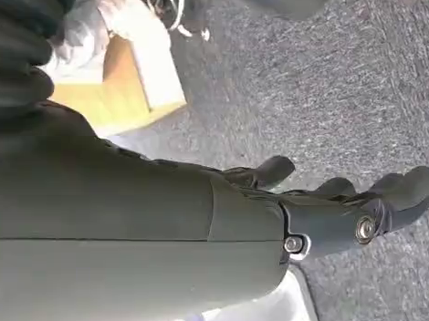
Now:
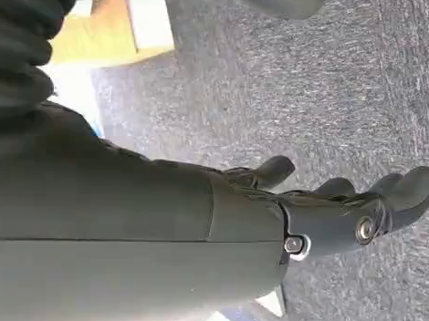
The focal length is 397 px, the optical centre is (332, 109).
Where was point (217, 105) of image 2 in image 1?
[234, 152]
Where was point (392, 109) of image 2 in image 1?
[410, 126]
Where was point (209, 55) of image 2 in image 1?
[220, 103]
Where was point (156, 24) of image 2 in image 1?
[166, 82]
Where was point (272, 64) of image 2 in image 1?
[283, 102]
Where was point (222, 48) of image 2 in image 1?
[232, 95]
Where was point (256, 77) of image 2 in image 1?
[269, 118]
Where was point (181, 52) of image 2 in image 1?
[193, 106]
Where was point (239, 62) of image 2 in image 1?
[250, 105]
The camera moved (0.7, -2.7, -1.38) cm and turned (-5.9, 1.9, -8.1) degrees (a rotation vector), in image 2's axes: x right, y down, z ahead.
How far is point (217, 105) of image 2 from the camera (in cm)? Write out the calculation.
Same point in image 1: (234, 152)
Lens distortion: small
Without the rotation = (234, 152) rotated by (5.9, -1.9, 8.1) degrees = (218, 96)
Disparity in y = 96 − 105 = -9 px, too small to triangulate
Estimated depth ≈ 130.3 cm
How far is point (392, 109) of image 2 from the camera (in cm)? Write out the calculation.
Same point in image 1: (410, 126)
Lens distortion: small
Without the rotation = (410, 126) rotated by (5.9, -1.9, 8.1) degrees = (396, 95)
Disparity in y = 95 − 109 = -14 px
Pixels from centre = 95 − 109 = -14 px
Depth = (focal length × move down − pixels from centre × move ahead) ÷ disparity = (397 × (-2.7) − (-14) × (-1.38)) ÷ (-14) = (-1071.9 − 19.32) ÷ (-14) = -1091.22 ÷ (-14) = 77.9 cm
